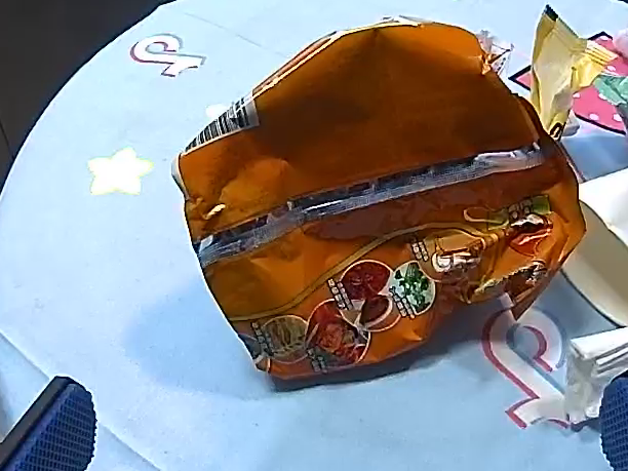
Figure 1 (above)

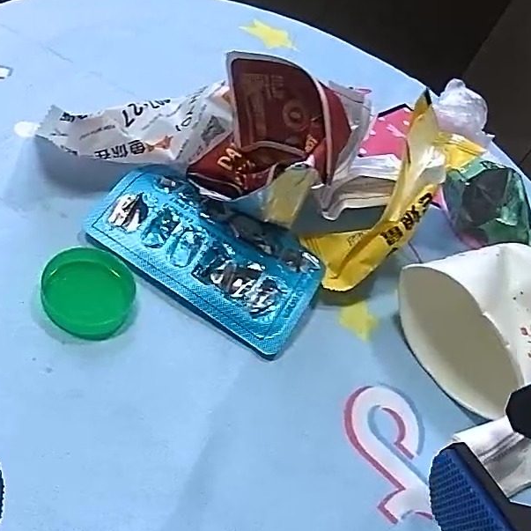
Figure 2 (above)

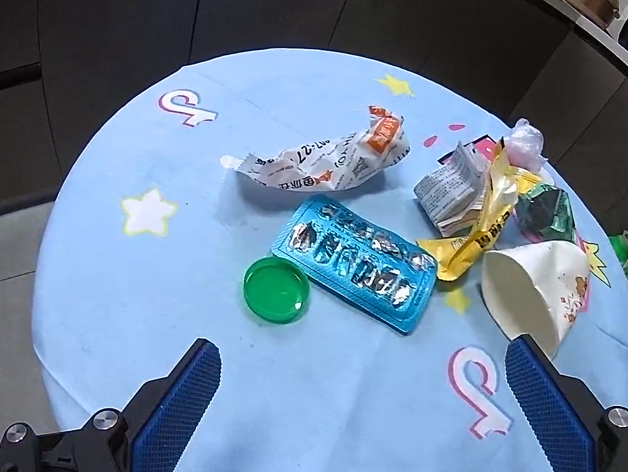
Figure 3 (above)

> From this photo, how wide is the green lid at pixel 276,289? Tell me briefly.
I'd say 0.039 m.
